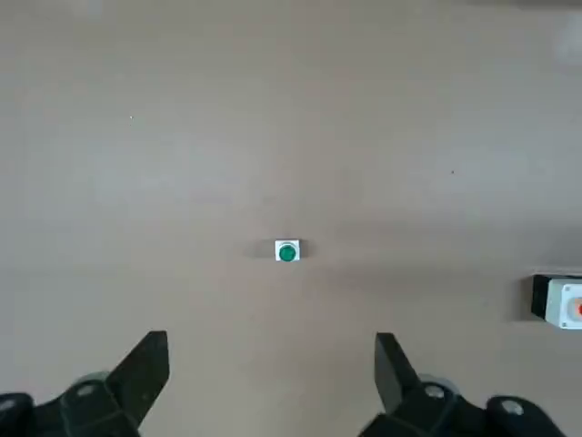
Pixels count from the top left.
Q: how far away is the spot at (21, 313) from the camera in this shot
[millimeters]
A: 593 mm
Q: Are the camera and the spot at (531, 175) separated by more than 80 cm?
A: no
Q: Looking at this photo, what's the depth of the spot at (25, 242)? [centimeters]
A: 58.3 cm
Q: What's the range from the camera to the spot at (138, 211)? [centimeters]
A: 58.1 cm
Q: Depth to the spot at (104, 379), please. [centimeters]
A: 10.7 cm
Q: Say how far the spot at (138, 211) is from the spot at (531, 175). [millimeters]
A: 655 mm
